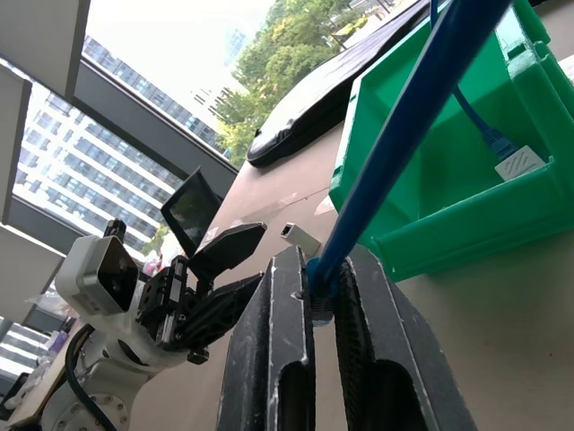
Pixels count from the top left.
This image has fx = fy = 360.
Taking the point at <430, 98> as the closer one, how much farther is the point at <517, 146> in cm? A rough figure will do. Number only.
17

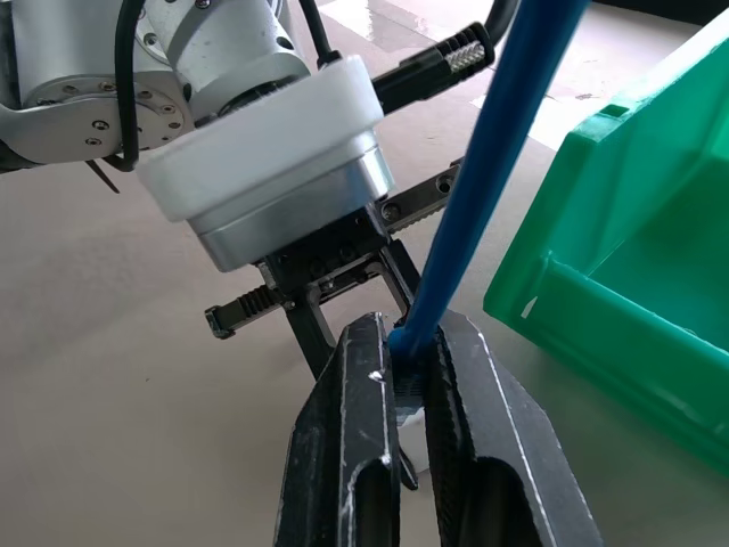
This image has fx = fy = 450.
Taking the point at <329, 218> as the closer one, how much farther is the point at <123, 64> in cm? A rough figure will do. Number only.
5

